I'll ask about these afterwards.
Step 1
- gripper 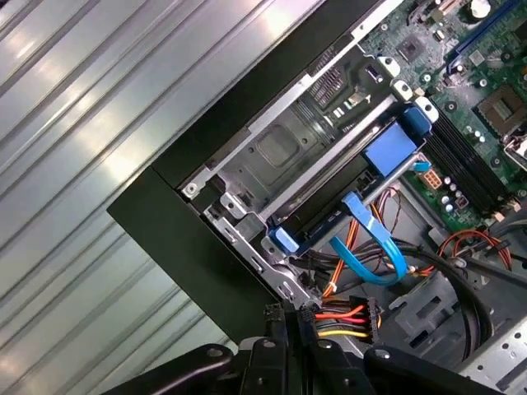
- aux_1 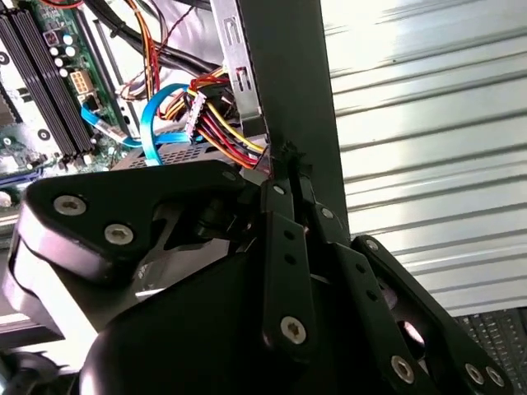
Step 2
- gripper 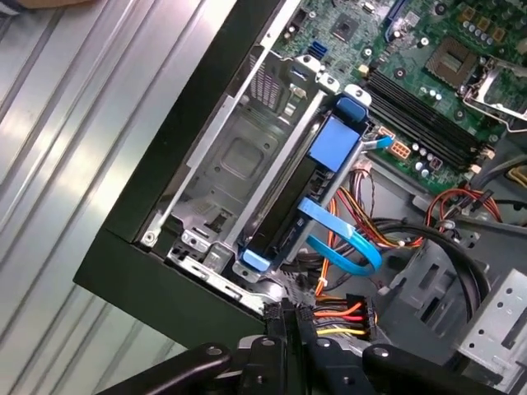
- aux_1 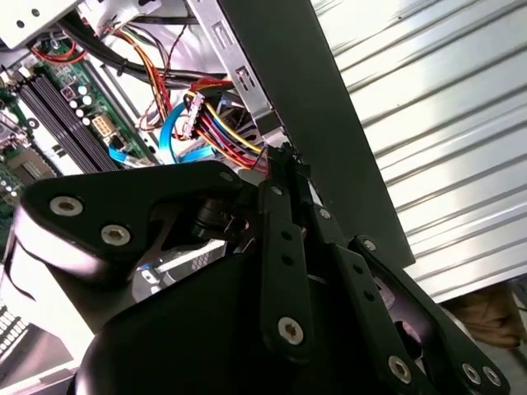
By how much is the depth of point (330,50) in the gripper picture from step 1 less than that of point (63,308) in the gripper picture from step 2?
17.9 cm.

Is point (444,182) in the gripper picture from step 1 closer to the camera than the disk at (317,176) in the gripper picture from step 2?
No.

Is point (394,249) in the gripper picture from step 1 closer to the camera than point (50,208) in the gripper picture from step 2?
Yes.

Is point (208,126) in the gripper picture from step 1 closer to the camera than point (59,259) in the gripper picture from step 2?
Yes.

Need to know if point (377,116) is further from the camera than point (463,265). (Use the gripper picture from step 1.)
No.

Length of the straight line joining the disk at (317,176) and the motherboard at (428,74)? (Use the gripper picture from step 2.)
Around 22.1 cm.

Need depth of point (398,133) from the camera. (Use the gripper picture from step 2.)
Around 33.2 cm.

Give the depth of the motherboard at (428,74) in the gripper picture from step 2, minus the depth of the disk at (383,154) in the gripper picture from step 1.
13.5 cm.

